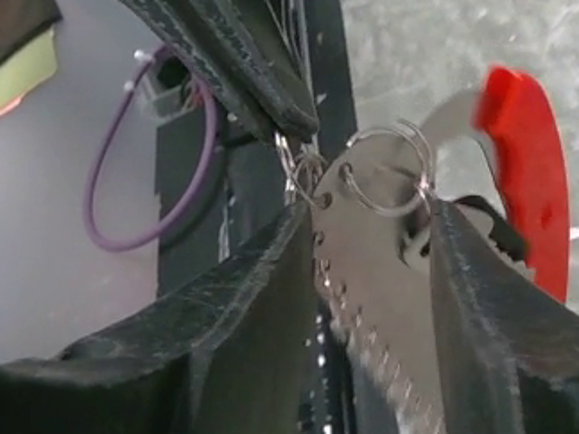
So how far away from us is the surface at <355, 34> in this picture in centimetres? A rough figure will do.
52cm
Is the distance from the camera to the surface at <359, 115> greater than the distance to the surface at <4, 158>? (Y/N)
N
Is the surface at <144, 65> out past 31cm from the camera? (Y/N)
Y
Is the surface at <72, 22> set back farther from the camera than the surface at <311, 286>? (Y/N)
Y
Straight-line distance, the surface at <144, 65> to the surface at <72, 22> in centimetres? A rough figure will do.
15cm
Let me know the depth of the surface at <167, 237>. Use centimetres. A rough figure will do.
52cm
